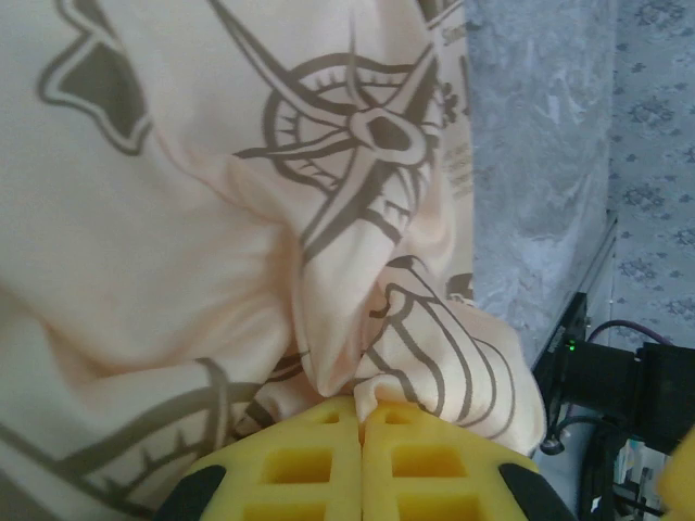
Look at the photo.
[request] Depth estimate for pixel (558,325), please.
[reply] 42.7 centimetres.
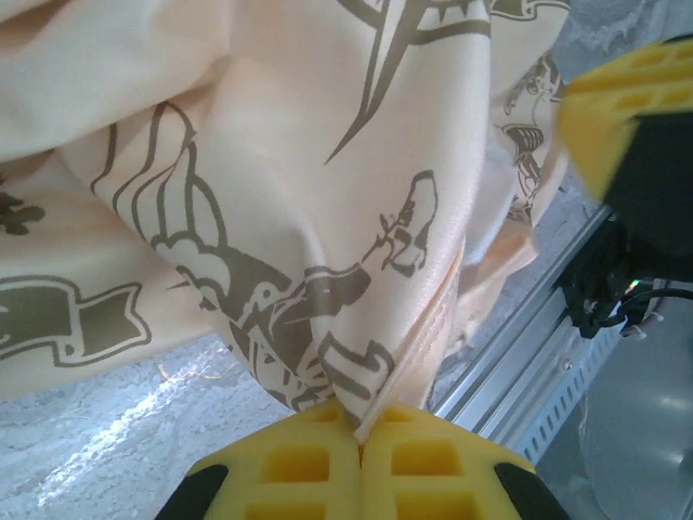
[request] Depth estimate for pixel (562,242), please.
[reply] 32.0 centimetres.
